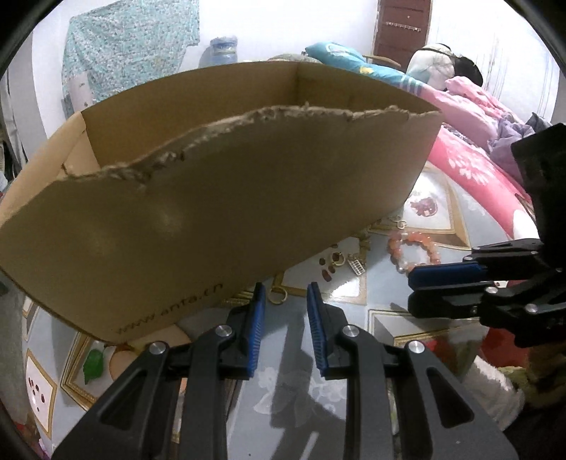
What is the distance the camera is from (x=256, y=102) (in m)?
0.251

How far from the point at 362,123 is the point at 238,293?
0.401 ft

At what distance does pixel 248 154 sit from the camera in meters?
0.067

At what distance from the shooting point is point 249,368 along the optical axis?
0.215 feet

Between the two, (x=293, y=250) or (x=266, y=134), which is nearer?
(x=266, y=134)

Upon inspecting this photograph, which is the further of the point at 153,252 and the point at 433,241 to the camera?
the point at 433,241

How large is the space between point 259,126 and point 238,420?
13.8 cm

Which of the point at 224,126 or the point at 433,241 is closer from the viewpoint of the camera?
the point at 224,126

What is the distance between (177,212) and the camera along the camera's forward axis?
0.067 meters

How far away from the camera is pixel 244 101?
24.2 cm

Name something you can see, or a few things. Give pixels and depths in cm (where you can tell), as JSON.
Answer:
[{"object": "brown cardboard box", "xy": [212, 198], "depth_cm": 7.2}, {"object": "tiny charm", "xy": [357, 267], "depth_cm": 15.7}, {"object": "hanging cloth", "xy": [131, 46]}, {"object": "water jug", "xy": [223, 50]}, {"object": "pink bed", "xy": [478, 166]}]

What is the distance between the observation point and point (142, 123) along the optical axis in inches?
7.42

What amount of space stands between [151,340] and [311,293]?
4.22 inches

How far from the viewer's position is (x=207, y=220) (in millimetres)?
78

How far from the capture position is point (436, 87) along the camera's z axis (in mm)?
764

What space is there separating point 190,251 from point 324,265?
102 mm

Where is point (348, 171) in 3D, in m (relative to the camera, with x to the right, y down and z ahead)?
(0.034, -0.035, 0.106)

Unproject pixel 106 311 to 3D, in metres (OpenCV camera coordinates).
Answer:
(-0.086, 0.036, 0.076)
